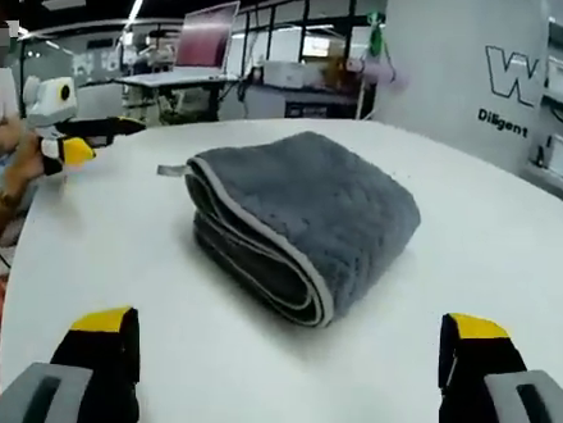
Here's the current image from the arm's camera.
Looking at this photo, is the grey towel at (301, 221) or the monitor at (207, 33) farther from where the picture was taken?
Answer: monitor
Looking at this photo, is the point at (282, 128) or the point at (442, 85) farther from where the picture was taken?
Answer: point at (442, 85)
Looking at this photo, is the point at (381, 162) or the point at (145, 286) farther from where the picture was taken?
Answer: point at (381, 162)
Looking at this photo, is the point at (110, 218) or the point at (383, 105) farther from where the picture was taken?
Answer: point at (383, 105)
